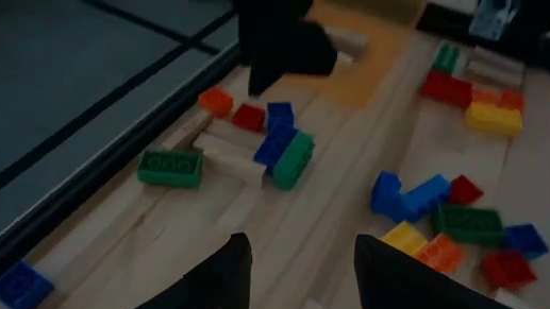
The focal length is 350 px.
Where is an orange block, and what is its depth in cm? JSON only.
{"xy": [215, 101], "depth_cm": 43.9}
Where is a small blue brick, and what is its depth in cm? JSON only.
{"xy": [21, 288], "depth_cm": 28.6}
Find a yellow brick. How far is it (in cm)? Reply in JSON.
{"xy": [489, 118], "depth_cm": 45.2}
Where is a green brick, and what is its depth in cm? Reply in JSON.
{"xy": [168, 168], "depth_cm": 37.1}
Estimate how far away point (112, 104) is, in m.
1.65
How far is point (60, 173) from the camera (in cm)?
139.4
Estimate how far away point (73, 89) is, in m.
1.70
